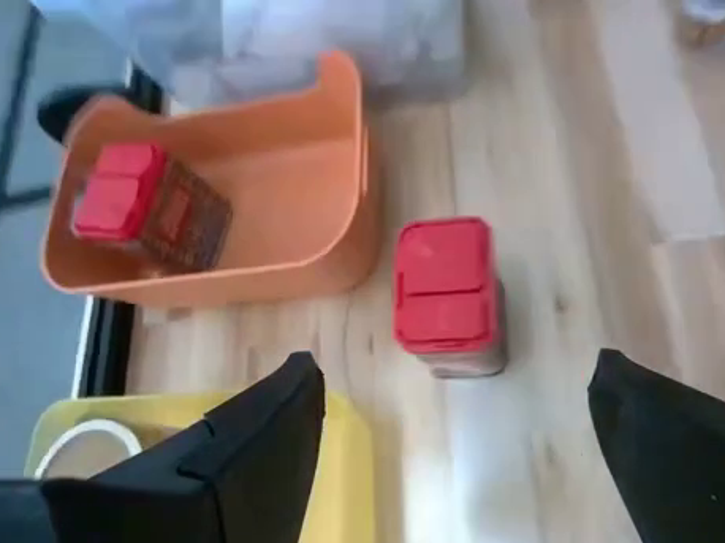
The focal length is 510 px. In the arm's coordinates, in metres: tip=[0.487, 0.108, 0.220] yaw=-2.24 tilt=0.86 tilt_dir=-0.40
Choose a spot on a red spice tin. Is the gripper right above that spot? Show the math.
Red spice tin: at (152, 211)
Where the gripper would land: (537, 484)
Offset right in the image ≈ -0.201 m
Offset up in the image ≈ 0.151 m
Image right, in the arm's axes = (cos(yaw), sin(yaw)) = (cos(-2.24), sin(-2.24)) = (-0.620, -0.784)
Image up, in the arm's axes = (-sin(yaw), cos(yaw)) = (0.784, -0.620)
Move = offset right * image right + offset up * image up = -0.201 * (-0.620, -0.784) + 0.151 * (0.784, -0.620) = (0.243, 0.064) m
New position = tip + move = (0.487, 0.108) + (0.243, 0.064) = (0.730, 0.172) m
Distance to move = sqrt(0.243^2 + 0.064^2) = 0.251 m
Lined up (within 0.02 m)? 0.251 >= 0.02, so no
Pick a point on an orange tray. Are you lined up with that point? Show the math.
Orange tray: at (279, 152)
Where the gripper would land: (537, 484)
Offset right in the image ≈ -0.159 m
Offset up in the image ≈ 0.235 m
Image right, in the arm's axes = (cos(yaw), sin(yaw)) = (cos(-2.24), sin(-2.24)) = (-0.620, -0.784)
Image up, in the arm's axes = (-sin(yaw), cos(yaw)) = (0.784, -0.620)
Move = offset right * image right + offset up * image up = -0.159 * (-0.620, -0.784) + 0.235 * (0.784, -0.620) = (0.283, -0.021) m
New position = tip + move = (0.487, 0.108) + (0.283, -0.021) = (0.770, 0.087) m
Distance to move = sqrt(0.283^2 + (-0.021)^2) = 0.284 m
Lined up (within 0.02 m)? 0.284 >= 0.02, so no
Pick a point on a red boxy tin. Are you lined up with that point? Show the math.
Red boxy tin: at (447, 287)
Where the gripper would land: (537, 484)
Offset right in the image ≈ -0.025 m
Offset up in the image ≈ 0.076 m
Image right, in the arm's axes = (cos(yaw), sin(yaw)) = (cos(-2.24), sin(-2.24)) = (-0.620, -0.784)
Image up, in the arm's axes = (-sin(yaw), cos(yaw)) = (0.784, -0.620)
Move = offset right * image right + offset up * image up = -0.025 * (-0.620, -0.784) + 0.076 * (0.784, -0.620) = (0.075, -0.028) m
New position = tip + move = (0.487, 0.108) + (0.075, -0.028) = (0.562, 0.080) m
Distance to move = sqrt(0.075^2 + (-0.028)^2) = 0.080 m
Lined up (within 0.02 m)? 0.080 >= 0.02, so no
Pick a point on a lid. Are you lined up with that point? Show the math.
Lid: at (113, 208)
Where the gripper would land: (537, 484)
Offset right in the image ≈ -0.219 m
Offset up in the image ≈ 0.149 m
Image right, in the arm's axes = (cos(yaw), sin(yaw)) = (cos(-2.24), sin(-2.24)) = (-0.620, -0.784)
Image up, in the arm's axes = (-sin(yaw), cos(yaw)) = (0.784, -0.620)
Move = offset right * image right + offset up * image up = -0.219 * (-0.620, -0.784) + 0.149 * (0.784, -0.620) = (0.253, 0.079) m
New position = tip + move = (0.487, 0.108) + (0.253, 0.079) = (0.740, 0.187) m
Distance to move = sqrt(0.253^2 + 0.079^2) = 0.265 m
Lined up (within 0.02 m)? 0.265 >= 0.02, so no
